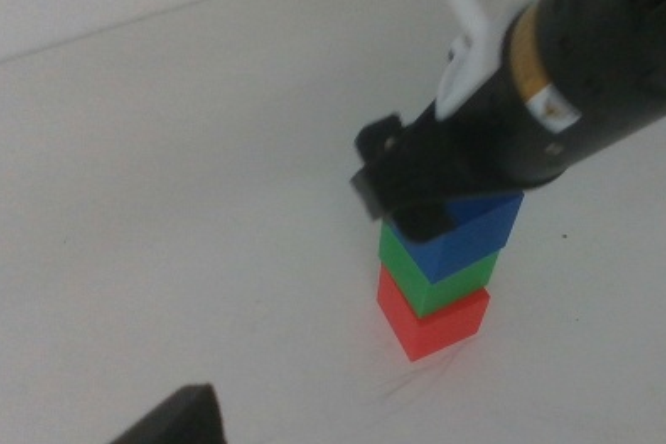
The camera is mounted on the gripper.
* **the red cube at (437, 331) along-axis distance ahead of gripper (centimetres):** 32.5
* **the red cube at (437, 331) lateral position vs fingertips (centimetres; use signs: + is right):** -0.4
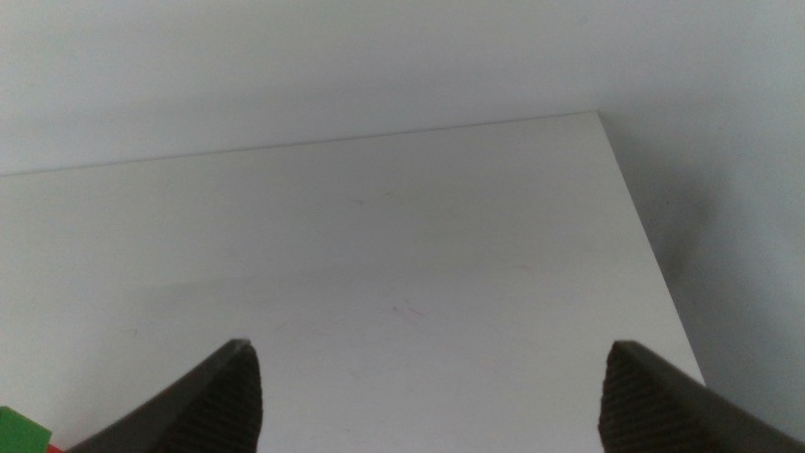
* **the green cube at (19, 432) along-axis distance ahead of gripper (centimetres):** 18.4
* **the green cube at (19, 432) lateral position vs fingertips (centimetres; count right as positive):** -24.4
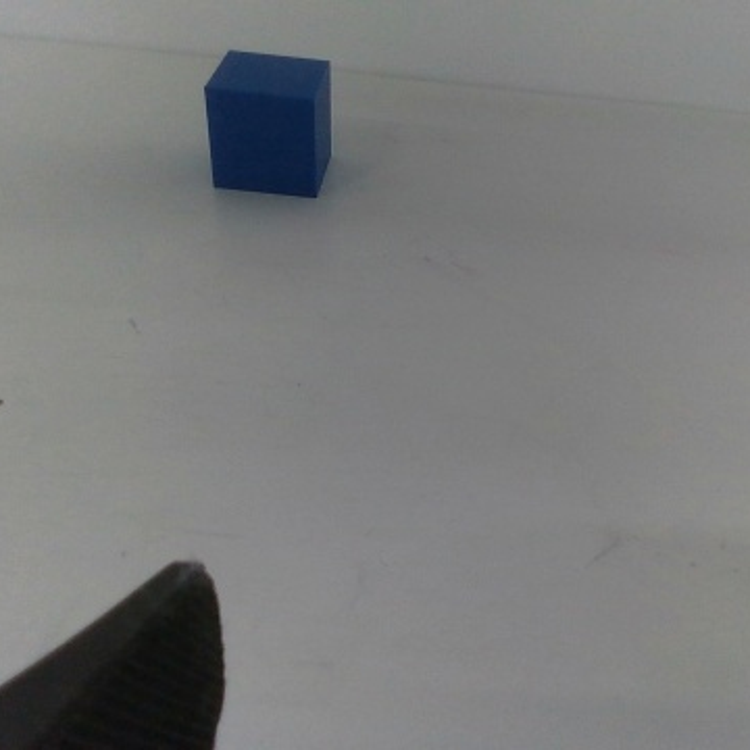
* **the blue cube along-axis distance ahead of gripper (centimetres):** 36.1
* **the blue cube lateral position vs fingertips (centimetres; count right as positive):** -10.0
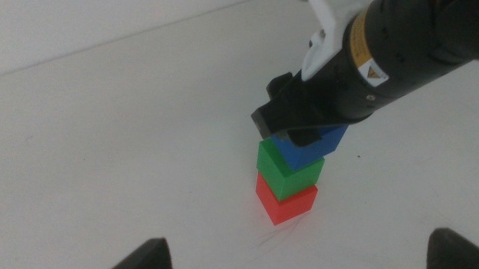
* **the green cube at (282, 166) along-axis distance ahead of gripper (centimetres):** 29.5
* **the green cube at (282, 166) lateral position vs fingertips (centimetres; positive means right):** -1.1
